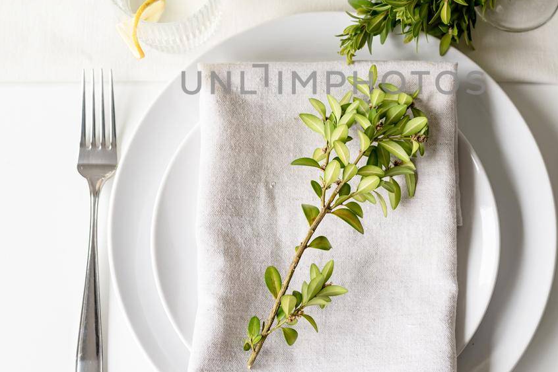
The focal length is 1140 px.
| object length the smaller white plate at column 183, row 241 | 208 millimeters |
| object length the green foliage sprig at column 345, row 189 | 179 millimeters |
